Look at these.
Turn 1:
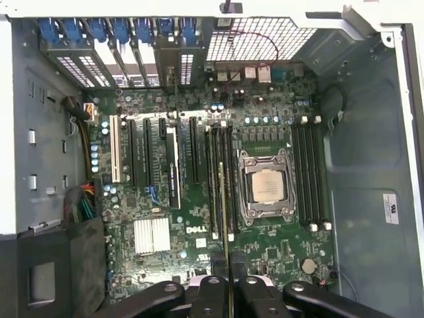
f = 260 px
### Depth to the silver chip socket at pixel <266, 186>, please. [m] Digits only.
0.357

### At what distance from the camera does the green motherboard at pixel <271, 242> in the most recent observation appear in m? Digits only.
0.360

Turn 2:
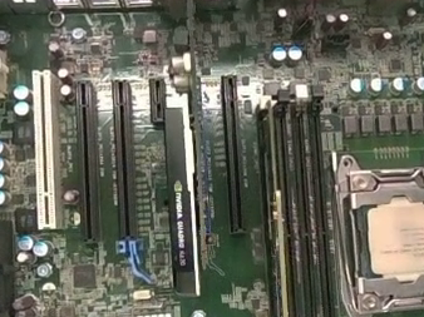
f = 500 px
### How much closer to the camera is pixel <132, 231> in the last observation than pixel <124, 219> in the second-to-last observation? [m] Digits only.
0.064

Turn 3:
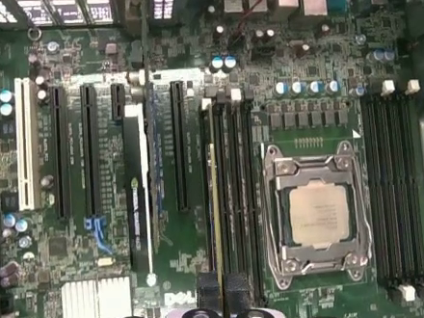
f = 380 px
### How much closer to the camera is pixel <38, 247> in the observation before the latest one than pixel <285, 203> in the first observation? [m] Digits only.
0.087

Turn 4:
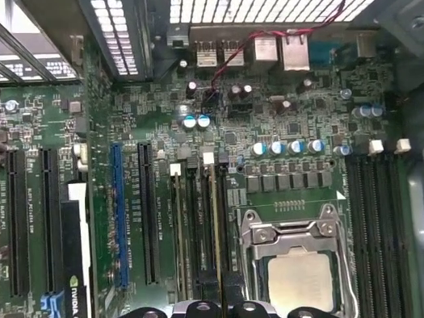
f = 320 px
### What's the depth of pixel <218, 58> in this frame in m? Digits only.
0.210

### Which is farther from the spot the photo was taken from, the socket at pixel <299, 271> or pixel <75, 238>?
socket at pixel <299, 271>

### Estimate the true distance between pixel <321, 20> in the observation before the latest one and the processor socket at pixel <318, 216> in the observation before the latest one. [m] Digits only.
0.139

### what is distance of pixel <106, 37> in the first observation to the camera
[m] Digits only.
0.236

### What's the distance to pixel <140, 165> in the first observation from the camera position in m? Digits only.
0.347

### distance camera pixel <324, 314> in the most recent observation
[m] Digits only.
0.108

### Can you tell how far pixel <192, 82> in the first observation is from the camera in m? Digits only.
0.347

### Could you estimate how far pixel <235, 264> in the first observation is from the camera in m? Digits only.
0.142

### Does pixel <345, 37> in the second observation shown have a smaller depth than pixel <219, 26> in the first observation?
no

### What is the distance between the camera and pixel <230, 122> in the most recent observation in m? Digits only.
0.221

